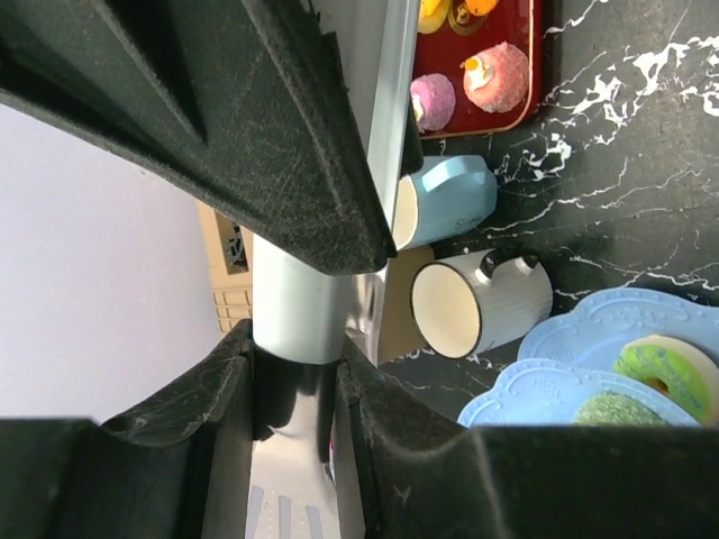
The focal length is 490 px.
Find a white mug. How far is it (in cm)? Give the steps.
Location: (482, 292)
Endpoints: (414, 317), (550, 283)
Size in the image = sqrt((550 - 414)**2 + (317 - 283)**2) = 140 px
Actual size ~ 12.2 cm
Distance from the camera = focal length * actual size / size in the image = 490 * 12.2 / 140 = 42.7 cm
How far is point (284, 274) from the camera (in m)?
0.099
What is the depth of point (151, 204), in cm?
68.0
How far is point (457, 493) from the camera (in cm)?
4.0
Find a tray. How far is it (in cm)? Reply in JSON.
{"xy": [618, 314], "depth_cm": 37.1}
